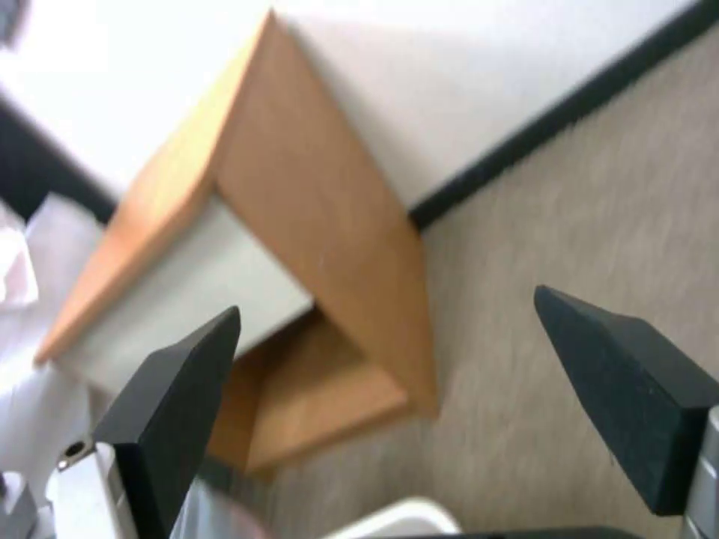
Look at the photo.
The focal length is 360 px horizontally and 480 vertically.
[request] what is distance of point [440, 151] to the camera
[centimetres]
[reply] 69.7 centimetres
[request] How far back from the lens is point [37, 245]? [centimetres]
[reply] 60.6 centimetres
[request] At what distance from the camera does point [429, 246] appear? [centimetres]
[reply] 75.9 centimetres
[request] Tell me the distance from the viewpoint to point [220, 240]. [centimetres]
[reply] 36.7 centimetres
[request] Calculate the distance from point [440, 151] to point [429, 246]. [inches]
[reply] 5.8 inches
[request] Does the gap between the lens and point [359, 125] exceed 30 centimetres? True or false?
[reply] true
